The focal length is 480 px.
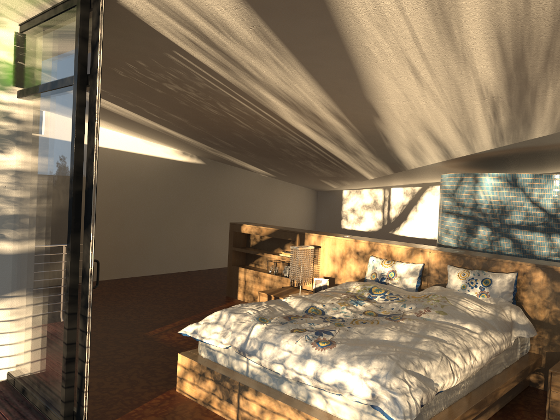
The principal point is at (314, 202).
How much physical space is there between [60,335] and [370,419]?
1822mm

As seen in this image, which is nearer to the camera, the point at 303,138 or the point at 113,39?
the point at 113,39

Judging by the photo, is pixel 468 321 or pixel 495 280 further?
pixel 495 280

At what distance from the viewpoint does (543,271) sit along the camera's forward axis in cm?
378

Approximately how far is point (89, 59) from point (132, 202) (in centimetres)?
473

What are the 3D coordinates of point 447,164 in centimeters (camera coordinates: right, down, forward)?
(161, -46, 584)

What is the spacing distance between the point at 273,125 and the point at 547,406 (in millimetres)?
3484

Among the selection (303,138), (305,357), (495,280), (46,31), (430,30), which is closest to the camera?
(430,30)

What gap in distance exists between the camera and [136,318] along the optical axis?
5107 millimetres

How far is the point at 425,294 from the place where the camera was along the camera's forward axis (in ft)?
13.1

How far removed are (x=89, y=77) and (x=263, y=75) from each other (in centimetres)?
126

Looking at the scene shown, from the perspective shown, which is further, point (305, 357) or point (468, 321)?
point (468, 321)

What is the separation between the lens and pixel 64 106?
282 cm

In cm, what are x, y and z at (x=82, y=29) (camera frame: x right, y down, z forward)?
(-129, -97, 270)

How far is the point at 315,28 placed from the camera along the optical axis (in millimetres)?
2694

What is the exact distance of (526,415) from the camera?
331 cm

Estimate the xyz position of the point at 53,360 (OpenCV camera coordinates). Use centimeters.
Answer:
(-155, 94, 287)

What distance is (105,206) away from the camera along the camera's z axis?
6879 mm

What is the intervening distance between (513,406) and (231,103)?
3.40m

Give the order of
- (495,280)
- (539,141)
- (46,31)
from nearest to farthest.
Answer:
1. (46,31)
2. (495,280)
3. (539,141)

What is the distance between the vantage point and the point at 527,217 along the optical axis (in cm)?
464

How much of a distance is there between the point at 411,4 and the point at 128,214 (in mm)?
5927

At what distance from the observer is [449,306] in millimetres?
3520
